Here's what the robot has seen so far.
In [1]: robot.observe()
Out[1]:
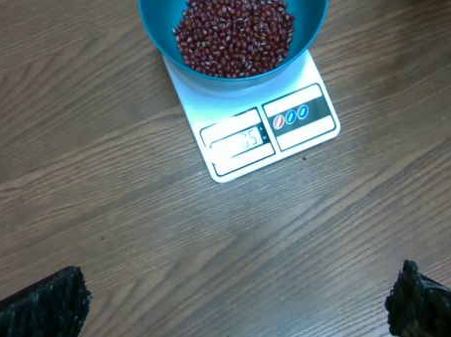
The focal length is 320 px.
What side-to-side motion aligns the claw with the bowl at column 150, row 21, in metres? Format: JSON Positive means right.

{"right_m": -0.09}

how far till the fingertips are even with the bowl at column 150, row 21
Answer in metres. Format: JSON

{"estimate_m": 0.25}

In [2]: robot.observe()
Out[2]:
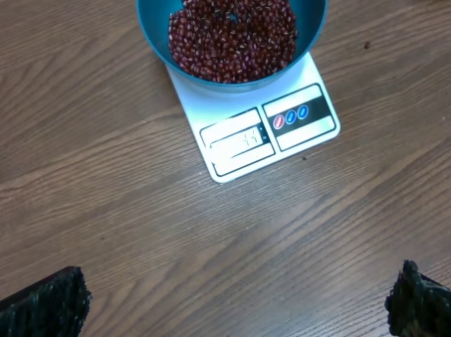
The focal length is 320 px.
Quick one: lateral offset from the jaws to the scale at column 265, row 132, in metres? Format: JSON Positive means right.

{"right_m": 0.02}

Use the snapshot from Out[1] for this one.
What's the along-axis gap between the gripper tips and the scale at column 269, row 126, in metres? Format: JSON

{"estimate_m": 0.27}

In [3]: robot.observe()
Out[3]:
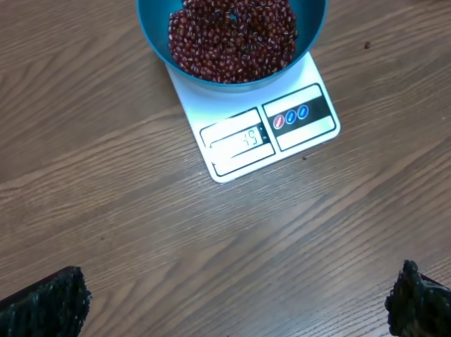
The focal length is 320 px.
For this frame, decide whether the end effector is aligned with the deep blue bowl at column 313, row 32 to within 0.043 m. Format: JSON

{"estimate": false}

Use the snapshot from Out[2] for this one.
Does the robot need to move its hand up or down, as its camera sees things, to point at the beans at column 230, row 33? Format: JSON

{"estimate": "up"}

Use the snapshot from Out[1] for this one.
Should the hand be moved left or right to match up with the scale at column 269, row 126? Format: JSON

{"estimate": "right"}

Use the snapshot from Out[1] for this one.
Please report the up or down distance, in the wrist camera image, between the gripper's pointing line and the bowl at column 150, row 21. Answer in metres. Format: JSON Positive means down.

{"down_m": -0.07}

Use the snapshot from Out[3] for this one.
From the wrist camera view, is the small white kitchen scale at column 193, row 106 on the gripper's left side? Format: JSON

{"estimate": true}

